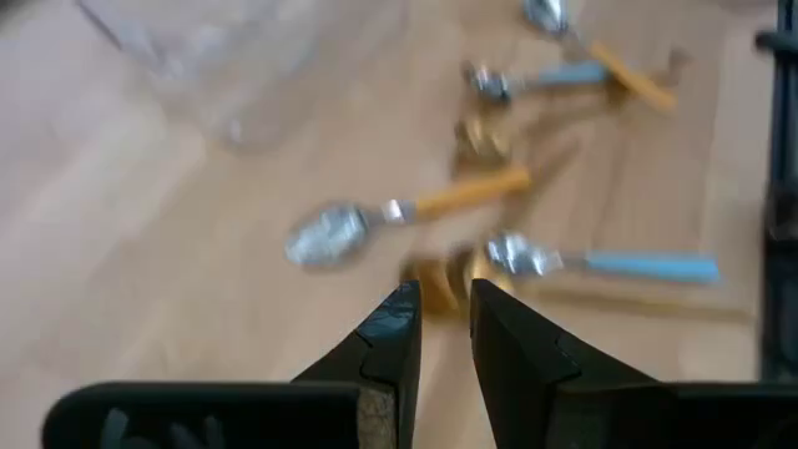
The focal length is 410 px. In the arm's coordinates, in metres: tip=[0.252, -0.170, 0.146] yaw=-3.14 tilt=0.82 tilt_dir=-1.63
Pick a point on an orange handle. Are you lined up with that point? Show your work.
Orange handle: at (468, 193)
Spot straight below the gripper: (404, 375)
Offset right in the picture ≈ 0.048 m
Offset up in the picture ≈ 0.129 m
Picture right, in the arm's axes = (cos(yaw), sin(yaw)) = (cos(-3.14), sin(-3.14)) = (-1.000, -0.002)
Picture up, in the arm's axes = (-sin(yaw), cos(yaw)) = (0.002, -1.000)
Move = offset right * picture right + offset up * picture up = 0.048 * (-1.000, -0.002) + 0.129 * (0.002, -1.000) = (-0.048, -0.129) m
Goal = tip + move = (0.252, -0.170) + (-0.048, -0.129) = (0.204, -0.299) m
Distance to move = sqrt((-0.048)^2 + (-0.129)^2) = 0.138 m
Lined up (within 0.02 m)? 0.138 >= 0.02, so no
